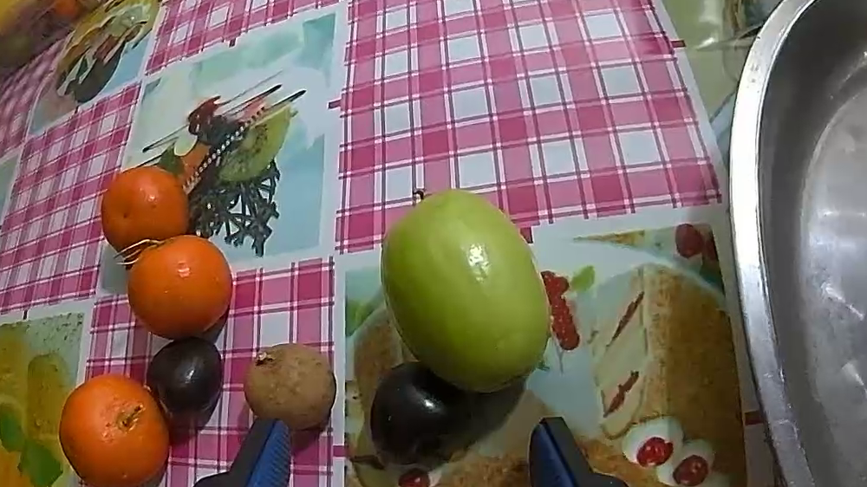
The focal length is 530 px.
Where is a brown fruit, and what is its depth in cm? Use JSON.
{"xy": [289, 386], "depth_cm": 13.8}
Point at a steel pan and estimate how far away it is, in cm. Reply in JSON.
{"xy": [798, 390], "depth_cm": 9.5}
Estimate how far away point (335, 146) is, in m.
0.183
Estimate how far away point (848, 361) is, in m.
0.106
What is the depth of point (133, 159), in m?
0.226
